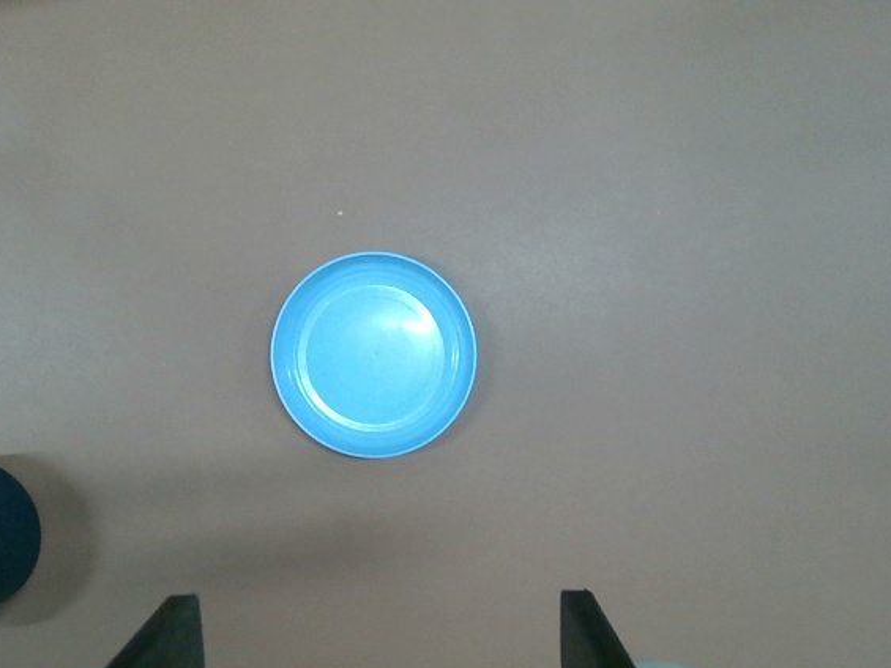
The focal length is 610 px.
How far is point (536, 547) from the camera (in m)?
0.613
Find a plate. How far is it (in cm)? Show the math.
Pixel: (374, 345)
Opposite edges: (373, 252), (373, 457)
Apparent size = 457 - 252 = 205 px
Physical size: about 19.7 cm
Depth = focal length * physical size / apparent size = 610 * 19.7 / 205 = 58.6 cm
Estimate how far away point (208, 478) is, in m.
0.610
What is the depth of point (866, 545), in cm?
61.3
